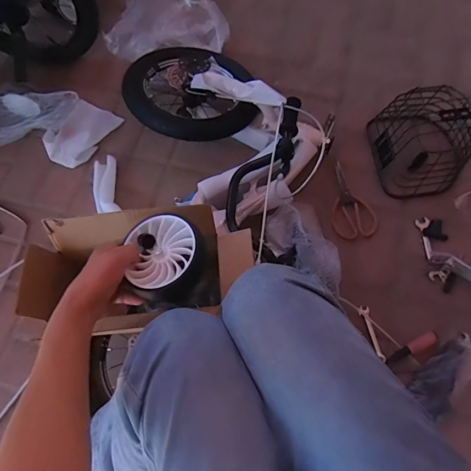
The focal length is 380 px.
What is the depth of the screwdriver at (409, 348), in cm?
79.1
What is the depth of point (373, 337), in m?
0.812
